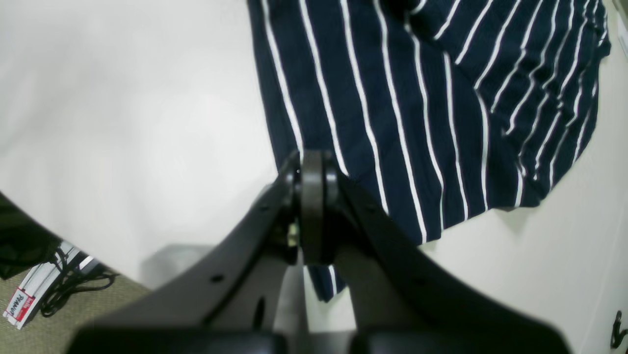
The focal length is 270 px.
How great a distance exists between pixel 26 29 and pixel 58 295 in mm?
819

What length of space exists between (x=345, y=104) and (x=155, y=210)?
0.130 metres

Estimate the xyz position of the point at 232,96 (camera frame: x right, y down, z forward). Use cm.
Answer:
(-4.7, -4.6, 15.2)

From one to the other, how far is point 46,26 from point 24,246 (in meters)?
0.315

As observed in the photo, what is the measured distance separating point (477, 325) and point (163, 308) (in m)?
0.058

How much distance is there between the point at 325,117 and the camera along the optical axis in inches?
6.94

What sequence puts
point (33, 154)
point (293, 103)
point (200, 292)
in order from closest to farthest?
point (200, 292) → point (33, 154) → point (293, 103)

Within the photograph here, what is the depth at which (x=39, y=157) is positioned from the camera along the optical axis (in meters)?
0.119

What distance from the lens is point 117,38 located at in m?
0.130

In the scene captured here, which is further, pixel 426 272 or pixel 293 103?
pixel 293 103

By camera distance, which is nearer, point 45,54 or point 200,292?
point 200,292

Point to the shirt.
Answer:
(432, 108)

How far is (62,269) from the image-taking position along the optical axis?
644 millimetres

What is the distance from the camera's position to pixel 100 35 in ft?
0.418

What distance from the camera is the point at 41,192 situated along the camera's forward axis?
11.9 centimetres

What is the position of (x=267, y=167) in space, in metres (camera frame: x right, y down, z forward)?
(-0.028, -0.006, 0.159)

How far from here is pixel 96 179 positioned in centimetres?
12.7

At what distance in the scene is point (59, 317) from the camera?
65.9cm
